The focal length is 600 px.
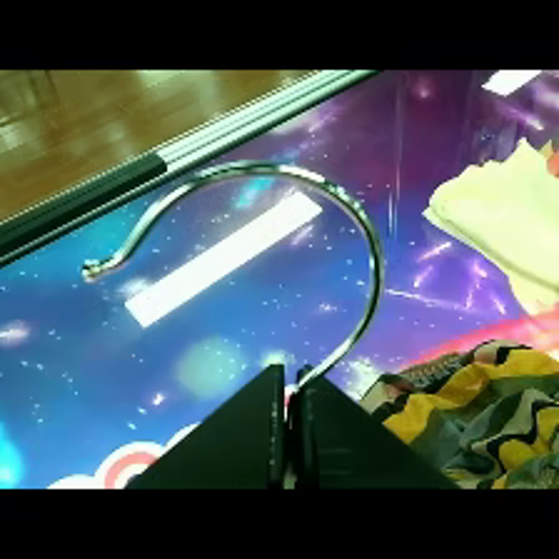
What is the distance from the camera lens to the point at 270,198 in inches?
32.34

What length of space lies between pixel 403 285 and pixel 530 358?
17.2 centimetres

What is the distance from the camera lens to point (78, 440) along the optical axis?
1.968 ft

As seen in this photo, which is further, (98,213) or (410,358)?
(98,213)

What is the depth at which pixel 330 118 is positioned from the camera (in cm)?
93.6

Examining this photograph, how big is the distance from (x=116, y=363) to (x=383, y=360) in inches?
11.40

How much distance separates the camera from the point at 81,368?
661mm

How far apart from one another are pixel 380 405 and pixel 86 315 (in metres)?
0.36

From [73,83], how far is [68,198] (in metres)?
1.87

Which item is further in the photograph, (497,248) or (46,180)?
(46,180)

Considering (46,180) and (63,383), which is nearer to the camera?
(63,383)

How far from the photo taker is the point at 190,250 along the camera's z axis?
2.520ft

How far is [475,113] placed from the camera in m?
0.90

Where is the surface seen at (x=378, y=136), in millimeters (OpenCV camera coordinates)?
(169, -229, 890)

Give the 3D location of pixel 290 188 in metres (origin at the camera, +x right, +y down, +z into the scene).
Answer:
(0.037, -0.140, 0.830)

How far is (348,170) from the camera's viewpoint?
84.2 centimetres

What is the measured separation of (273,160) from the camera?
879mm

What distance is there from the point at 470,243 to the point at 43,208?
578 millimetres

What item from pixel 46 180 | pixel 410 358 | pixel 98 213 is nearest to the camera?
pixel 410 358

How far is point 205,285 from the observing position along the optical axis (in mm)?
723

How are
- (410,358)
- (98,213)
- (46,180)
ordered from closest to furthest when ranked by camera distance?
(410,358), (98,213), (46,180)

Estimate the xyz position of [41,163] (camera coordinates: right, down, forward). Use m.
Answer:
(-0.796, -0.451, 2.133)

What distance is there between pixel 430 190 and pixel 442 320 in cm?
22.1
